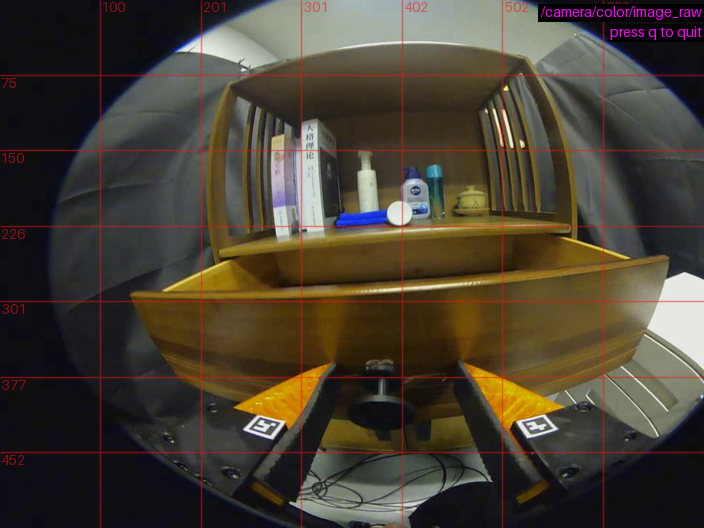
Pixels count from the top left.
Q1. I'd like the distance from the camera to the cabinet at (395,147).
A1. Around 598 millimetres.

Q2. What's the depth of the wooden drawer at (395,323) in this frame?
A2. Around 129 millimetres.

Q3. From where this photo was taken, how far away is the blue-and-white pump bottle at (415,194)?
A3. Around 513 millimetres.

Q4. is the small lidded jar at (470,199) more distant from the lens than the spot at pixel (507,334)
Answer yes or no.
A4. Yes.

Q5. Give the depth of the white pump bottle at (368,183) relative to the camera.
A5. Around 531 millimetres.

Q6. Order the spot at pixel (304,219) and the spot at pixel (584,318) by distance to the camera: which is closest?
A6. The spot at pixel (584,318).

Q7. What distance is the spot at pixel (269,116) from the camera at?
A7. Around 478 millimetres.

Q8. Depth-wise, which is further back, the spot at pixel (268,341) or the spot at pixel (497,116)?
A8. The spot at pixel (497,116).

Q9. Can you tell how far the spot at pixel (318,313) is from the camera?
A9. Around 135 millimetres.

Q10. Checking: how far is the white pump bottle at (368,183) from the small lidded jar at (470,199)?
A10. Around 245 millimetres.

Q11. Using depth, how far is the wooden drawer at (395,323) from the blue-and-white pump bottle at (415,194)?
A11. Around 458 millimetres.

